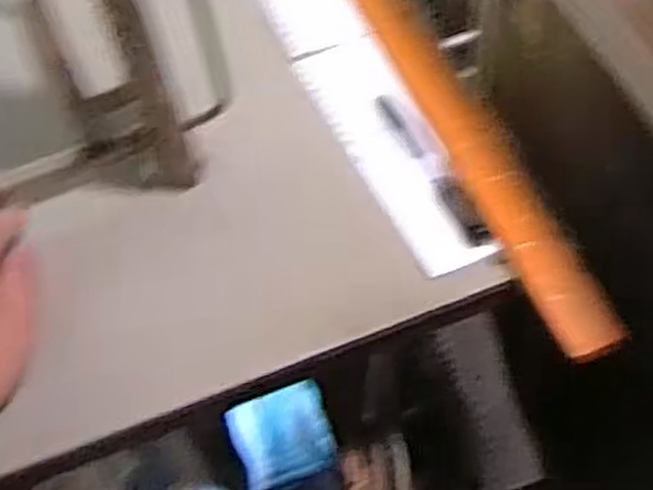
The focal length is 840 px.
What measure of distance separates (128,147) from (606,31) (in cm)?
30.4

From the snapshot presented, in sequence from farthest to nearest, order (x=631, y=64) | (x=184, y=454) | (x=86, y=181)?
(x=184, y=454)
(x=86, y=181)
(x=631, y=64)

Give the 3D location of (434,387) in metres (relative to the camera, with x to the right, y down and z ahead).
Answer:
(0.088, 0.116, 0.672)

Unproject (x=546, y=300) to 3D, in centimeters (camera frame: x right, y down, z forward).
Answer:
(12.3, 3.1, 45.7)

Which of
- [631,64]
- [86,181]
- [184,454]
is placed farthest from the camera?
[184,454]

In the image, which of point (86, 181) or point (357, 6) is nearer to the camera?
point (86, 181)

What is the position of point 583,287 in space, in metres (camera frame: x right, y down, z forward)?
(0.145, 0.024, 0.461)

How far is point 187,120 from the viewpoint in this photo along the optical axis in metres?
0.511

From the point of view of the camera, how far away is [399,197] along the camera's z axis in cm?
52.5

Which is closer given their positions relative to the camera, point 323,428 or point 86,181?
point 86,181

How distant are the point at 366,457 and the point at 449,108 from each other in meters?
0.274

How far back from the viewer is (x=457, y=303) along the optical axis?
1.580 feet

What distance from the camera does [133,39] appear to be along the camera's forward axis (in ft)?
1.532

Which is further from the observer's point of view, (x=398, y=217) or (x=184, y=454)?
(x=184, y=454)

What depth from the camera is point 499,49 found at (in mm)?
636

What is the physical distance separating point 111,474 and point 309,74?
307 millimetres

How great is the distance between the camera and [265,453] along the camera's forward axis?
0.629 meters

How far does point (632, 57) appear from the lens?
477 millimetres

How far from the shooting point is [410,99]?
561 mm

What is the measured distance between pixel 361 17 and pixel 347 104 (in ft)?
0.297

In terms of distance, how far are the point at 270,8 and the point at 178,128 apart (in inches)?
6.52

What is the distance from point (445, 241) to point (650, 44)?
15.9 cm

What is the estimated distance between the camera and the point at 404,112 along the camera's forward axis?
556 mm
